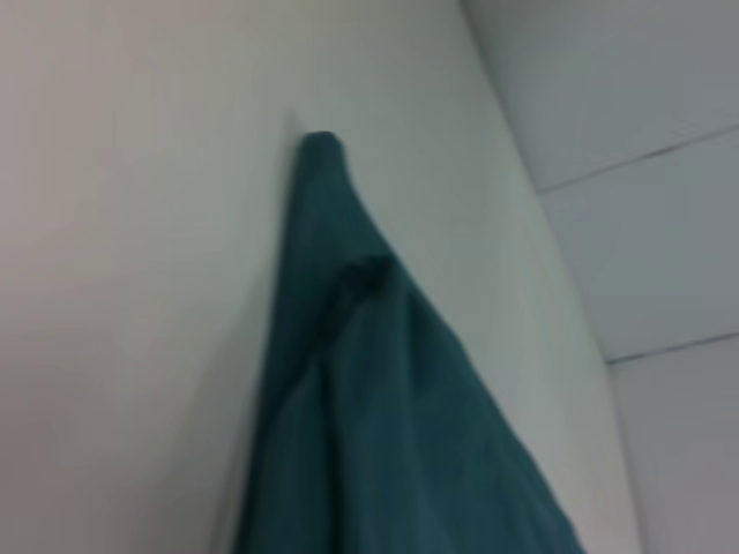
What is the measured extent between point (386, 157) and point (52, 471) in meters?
0.30

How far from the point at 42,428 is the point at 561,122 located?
88.4 cm

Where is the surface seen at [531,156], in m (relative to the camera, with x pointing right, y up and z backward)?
(0.232, 0.171, -0.965)

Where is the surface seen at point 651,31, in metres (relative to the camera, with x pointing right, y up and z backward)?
(0.347, 0.299, -0.850)

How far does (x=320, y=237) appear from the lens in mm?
289

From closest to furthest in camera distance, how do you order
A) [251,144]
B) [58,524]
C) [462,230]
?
[58,524]
[251,144]
[462,230]

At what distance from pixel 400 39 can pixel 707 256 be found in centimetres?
69.4

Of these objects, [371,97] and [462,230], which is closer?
[371,97]

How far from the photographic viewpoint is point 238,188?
250 millimetres

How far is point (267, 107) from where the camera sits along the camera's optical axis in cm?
29.0

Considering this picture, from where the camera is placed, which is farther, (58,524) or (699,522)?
(699,522)

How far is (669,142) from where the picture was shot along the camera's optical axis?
3.050ft

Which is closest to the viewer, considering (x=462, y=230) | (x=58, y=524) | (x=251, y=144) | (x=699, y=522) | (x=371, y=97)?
(x=58, y=524)

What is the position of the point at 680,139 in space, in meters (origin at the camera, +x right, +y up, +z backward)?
(0.415, 0.185, -0.924)

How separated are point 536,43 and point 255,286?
743 mm

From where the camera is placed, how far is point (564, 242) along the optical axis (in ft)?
3.41

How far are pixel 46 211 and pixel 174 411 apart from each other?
0.06 meters

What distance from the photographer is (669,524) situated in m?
0.94

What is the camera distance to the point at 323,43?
0.37m

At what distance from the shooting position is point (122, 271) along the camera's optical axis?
18.4 cm

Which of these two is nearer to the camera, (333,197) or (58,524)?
(58,524)

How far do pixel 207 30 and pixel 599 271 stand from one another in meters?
0.90

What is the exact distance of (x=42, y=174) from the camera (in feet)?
0.55
